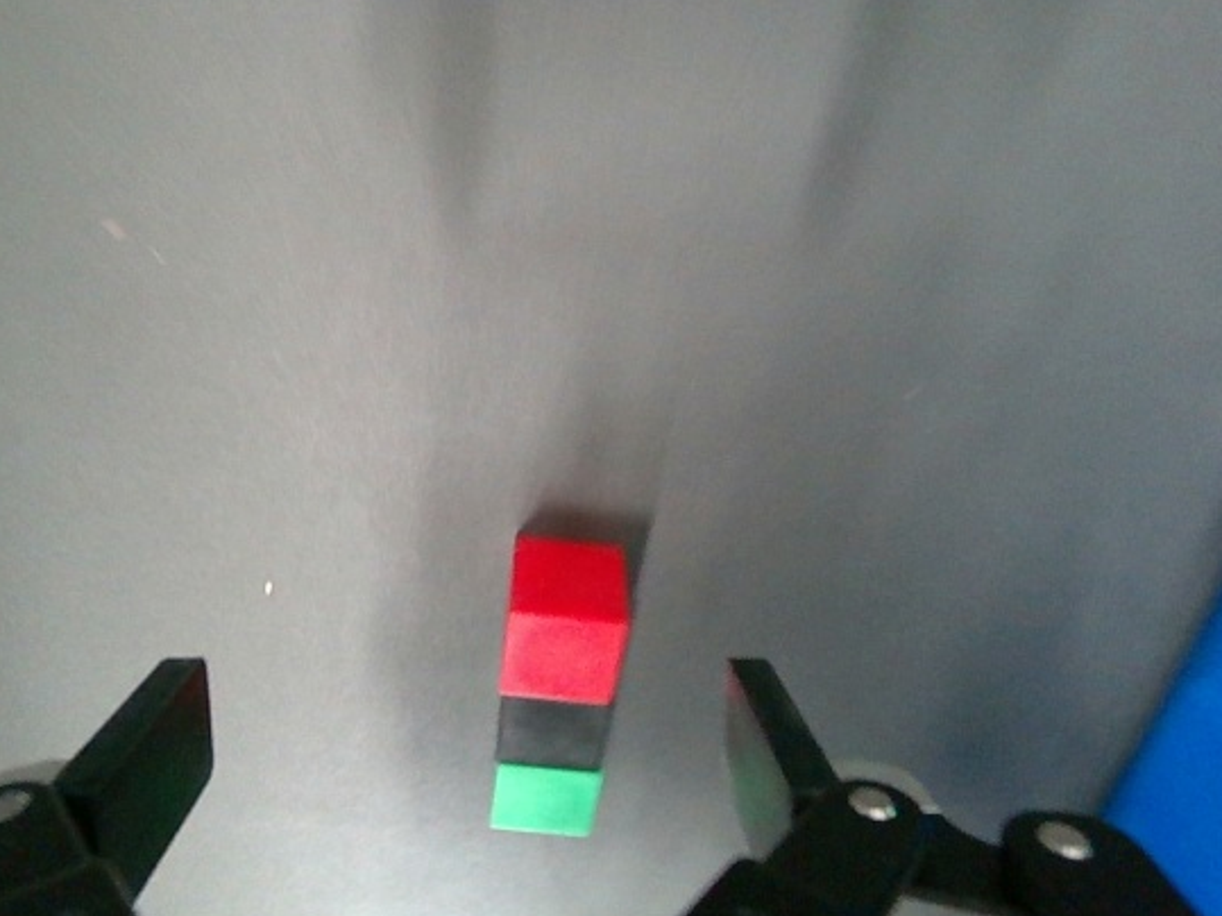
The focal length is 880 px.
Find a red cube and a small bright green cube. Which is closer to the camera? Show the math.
Red cube: pixel (570, 617), depth ≈ 23.6 cm
Small bright green cube: pixel (538, 799), depth ≈ 29.6 cm
Compare the depths: 23.6 < 29.6
Answer: red cube
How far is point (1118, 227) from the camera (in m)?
0.22
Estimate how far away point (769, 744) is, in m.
0.12
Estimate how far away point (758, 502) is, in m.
0.26
